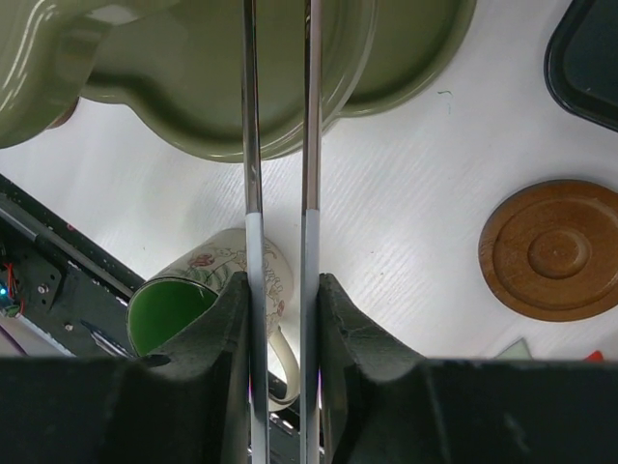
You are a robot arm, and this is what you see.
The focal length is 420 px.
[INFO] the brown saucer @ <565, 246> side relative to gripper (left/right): Right.
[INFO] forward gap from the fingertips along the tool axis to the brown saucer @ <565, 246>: 10cm.
